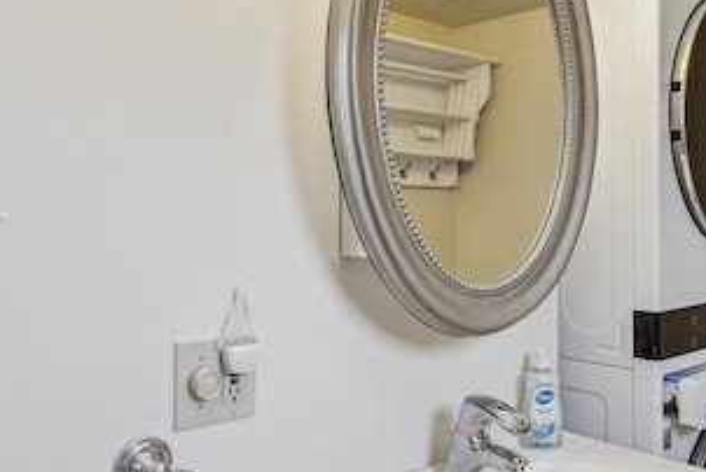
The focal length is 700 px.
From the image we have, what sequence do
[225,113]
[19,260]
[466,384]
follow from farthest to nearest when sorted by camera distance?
[466,384] > [225,113] > [19,260]

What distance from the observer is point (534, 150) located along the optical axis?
133 cm

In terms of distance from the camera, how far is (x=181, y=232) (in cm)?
99

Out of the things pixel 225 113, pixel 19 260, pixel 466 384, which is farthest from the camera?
pixel 466 384

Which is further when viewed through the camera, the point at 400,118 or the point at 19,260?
the point at 400,118

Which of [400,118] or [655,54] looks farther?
[655,54]

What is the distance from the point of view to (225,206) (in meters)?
1.03

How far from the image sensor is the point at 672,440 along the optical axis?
1480 millimetres

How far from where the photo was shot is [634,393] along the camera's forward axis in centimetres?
147

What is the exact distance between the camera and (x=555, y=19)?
1347 mm

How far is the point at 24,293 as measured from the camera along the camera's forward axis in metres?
0.87

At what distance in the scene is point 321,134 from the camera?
3.72ft

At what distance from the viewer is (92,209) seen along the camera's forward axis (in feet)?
3.03

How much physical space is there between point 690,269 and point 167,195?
118cm

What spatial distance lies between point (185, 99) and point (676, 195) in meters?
1.07

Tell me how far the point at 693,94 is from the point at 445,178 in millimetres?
695

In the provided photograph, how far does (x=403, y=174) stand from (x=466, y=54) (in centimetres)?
29

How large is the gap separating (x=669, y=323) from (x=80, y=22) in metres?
1.25

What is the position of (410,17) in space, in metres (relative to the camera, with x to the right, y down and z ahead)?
(0.10, -0.36, 1.16)

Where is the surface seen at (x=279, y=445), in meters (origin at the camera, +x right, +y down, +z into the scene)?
(-0.11, 0.33, 1.08)

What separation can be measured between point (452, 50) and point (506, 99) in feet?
0.51

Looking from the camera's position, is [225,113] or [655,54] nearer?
[225,113]

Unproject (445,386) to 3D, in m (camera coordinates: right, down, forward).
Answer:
(0.18, 0.29, 1.30)
